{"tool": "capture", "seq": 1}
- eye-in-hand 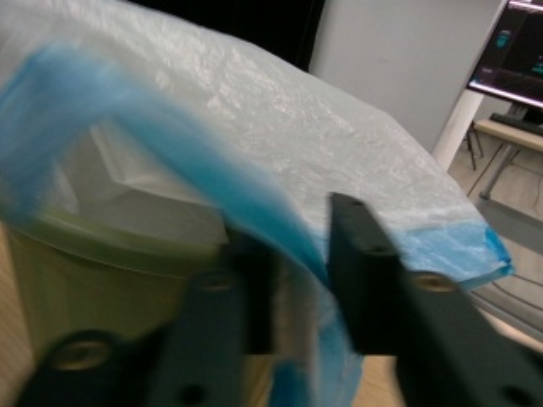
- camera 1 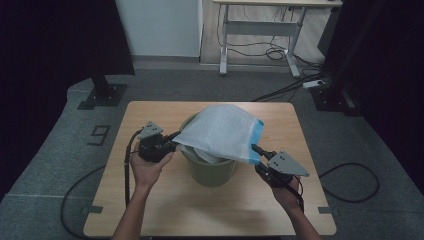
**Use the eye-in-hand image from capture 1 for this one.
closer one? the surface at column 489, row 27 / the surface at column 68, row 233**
the surface at column 68, row 233

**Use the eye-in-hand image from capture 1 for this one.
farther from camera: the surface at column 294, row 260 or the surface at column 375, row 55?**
the surface at column 375, row 55

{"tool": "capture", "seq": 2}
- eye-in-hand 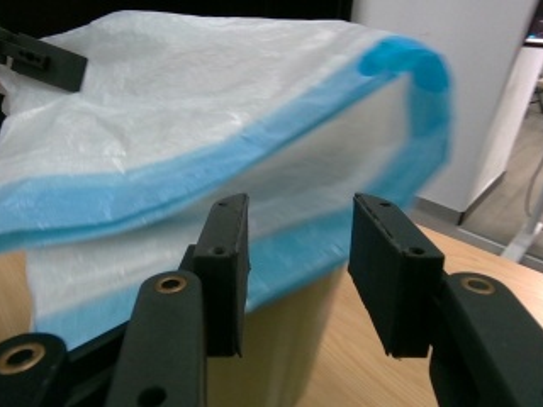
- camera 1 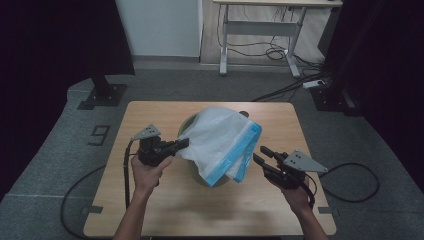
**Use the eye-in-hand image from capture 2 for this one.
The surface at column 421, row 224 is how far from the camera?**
6 ft

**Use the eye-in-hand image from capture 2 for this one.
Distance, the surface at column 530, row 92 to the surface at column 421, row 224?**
3 ft

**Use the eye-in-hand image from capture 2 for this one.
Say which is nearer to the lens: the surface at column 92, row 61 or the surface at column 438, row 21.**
the surface at column 92, row 61

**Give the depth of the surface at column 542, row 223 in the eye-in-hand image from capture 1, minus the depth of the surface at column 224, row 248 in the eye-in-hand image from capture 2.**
5 ft

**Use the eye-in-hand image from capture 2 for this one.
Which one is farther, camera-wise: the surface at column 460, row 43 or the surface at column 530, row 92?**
the surface at column 530, row 92

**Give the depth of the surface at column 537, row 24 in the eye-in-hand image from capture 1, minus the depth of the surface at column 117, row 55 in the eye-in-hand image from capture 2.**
4 ft

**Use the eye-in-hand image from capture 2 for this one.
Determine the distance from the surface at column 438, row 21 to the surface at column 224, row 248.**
6 ft

